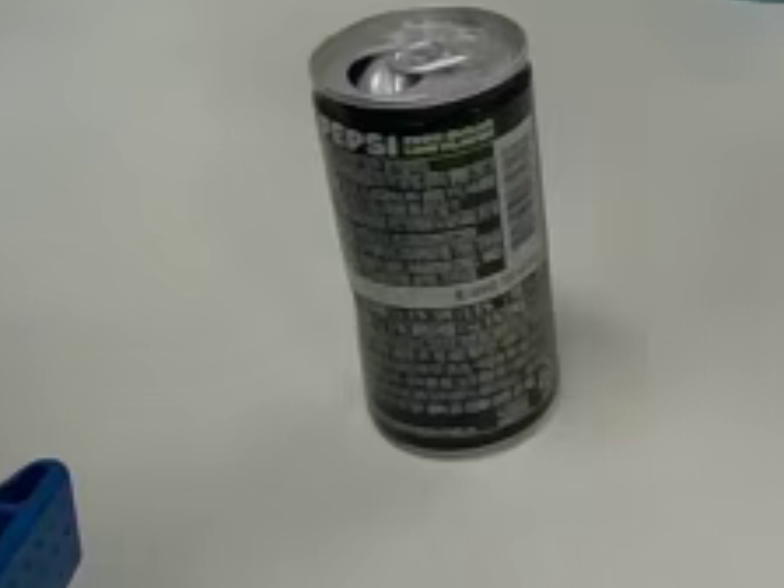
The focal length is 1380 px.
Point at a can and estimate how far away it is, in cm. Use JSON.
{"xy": [435, 225], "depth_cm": 31.8}
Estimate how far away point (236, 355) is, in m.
0.395
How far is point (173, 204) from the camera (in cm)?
47.2
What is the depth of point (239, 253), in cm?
44.4
